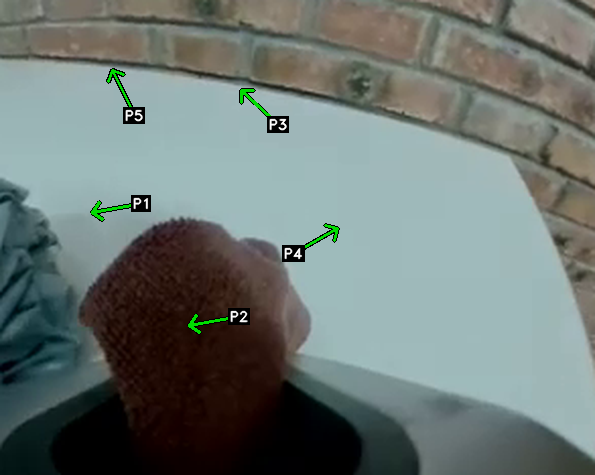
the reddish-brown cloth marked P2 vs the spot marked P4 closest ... The reddish-brown cloth marked P2
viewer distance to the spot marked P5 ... 32.7 cm
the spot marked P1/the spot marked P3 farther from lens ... The spot marked P3
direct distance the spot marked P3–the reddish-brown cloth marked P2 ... 33.2 cm
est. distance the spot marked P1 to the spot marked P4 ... 17.3 cm
